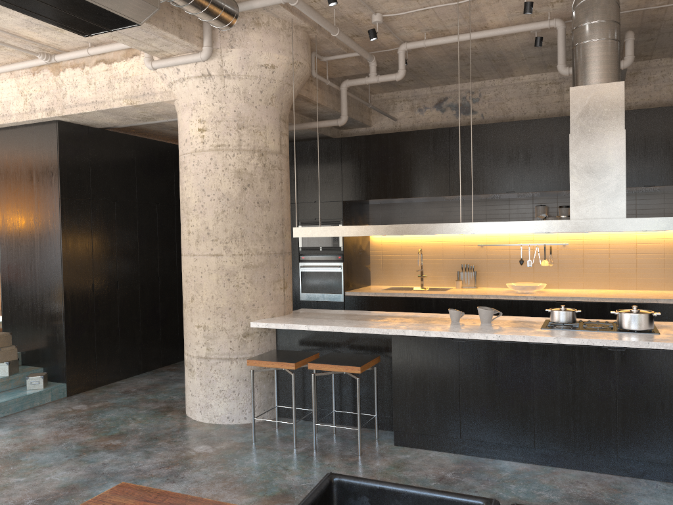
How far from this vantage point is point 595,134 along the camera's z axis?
4290 mm

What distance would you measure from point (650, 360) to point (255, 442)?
10.1 ft

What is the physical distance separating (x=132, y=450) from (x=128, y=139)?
403cm

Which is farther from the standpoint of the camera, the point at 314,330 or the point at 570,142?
the point at 314,330

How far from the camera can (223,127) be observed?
17.3 ft

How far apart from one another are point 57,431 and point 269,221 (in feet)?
8.81

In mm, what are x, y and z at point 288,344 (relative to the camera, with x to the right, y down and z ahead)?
(-452, 858, 5457)

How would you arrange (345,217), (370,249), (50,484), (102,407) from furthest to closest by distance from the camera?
(370,249) → (345,217) → (102,407) → (50,484)

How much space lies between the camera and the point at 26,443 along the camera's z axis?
4.94m

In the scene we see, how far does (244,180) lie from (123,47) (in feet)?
5.85

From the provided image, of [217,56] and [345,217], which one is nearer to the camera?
[217,56]

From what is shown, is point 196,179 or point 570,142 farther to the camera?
point 196,179

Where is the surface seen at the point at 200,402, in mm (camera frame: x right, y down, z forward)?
(-1264, 1393, 5429)

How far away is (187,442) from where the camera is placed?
4.88 m

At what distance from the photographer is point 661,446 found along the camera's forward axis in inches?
155

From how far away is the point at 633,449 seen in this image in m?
4.00

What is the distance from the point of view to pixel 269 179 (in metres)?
5.44

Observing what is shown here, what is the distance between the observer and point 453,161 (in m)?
7.18

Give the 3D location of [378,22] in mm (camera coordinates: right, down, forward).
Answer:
(399, -2169, 5487)

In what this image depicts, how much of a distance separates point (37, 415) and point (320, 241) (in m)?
3.93

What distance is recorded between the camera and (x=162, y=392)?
649cm

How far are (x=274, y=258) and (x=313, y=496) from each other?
3420 millimetres

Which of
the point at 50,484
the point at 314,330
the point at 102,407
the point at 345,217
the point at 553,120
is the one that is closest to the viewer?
the point at 50,484
